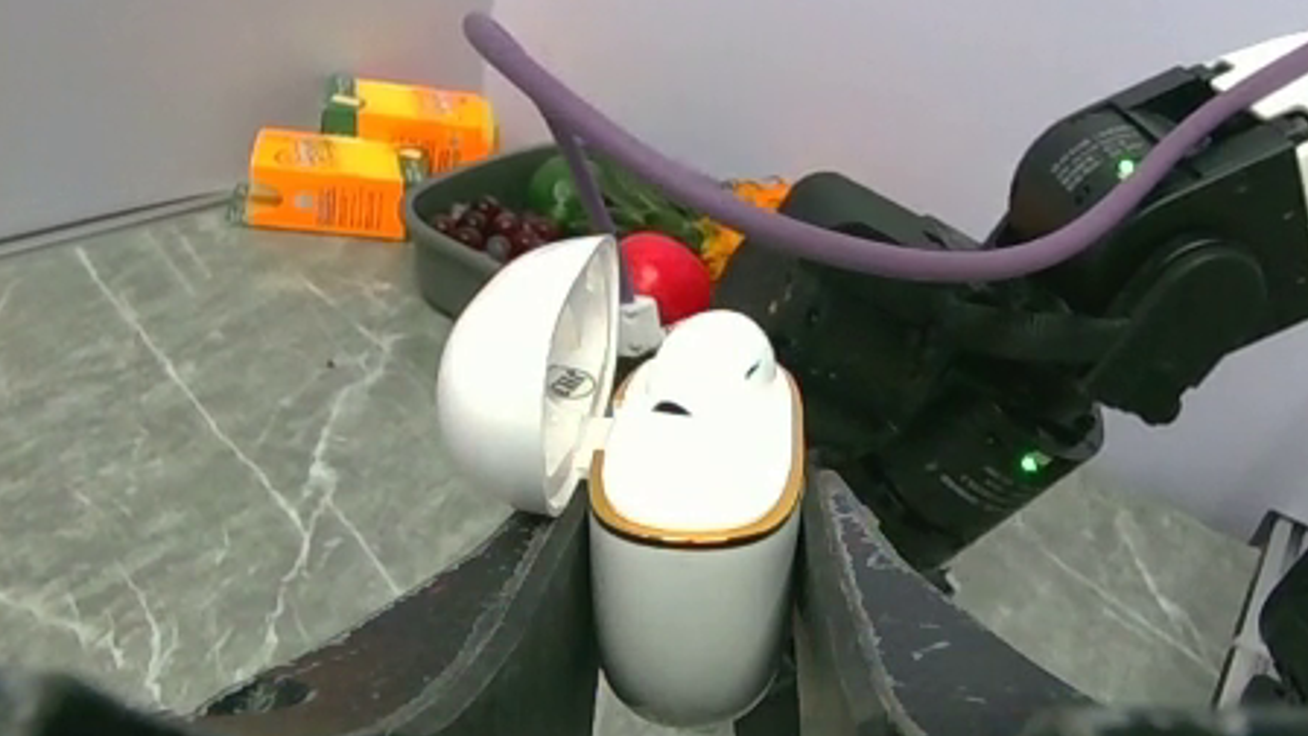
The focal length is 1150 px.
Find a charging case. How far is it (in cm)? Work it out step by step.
Position in the image: (687, 457)
Edge pixels: (515, 262), (781, 646)
Size in the image = √((781 - 515)² + (646 - 262)²) = 467 px
Actual size ≈ 5.2 cm
Depth = focal length × actual size / size in the image = 1150 × 5.2 / 467 = 12.8 cm
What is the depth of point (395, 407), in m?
0.647
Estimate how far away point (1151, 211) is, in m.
0.292
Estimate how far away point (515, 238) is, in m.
0.747
